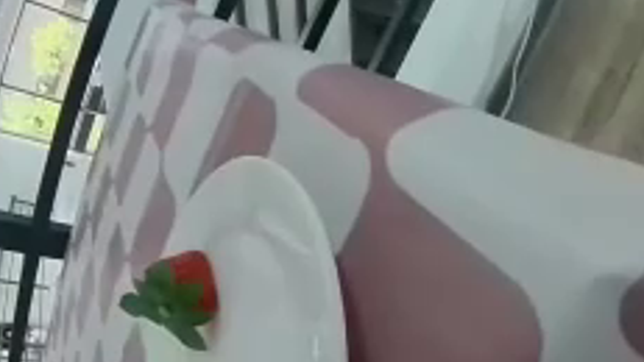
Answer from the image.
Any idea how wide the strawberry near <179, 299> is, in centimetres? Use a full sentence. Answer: Side to side, the width of the strawberry near <179, 299> is about 3.4 cm.
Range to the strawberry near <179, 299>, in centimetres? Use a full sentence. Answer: Looking through the camera, the strawberry near <179, 299> is about 16.0 cm away.
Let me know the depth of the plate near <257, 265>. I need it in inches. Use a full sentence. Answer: Relative to the camera, the plate near <257, 265> sits at a depth of 6.0 in.
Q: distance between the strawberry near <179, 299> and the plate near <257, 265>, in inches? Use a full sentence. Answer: The straight-line distance between the strawberry near <179, 299> and the plate near <257, 265> is 1.5 in.
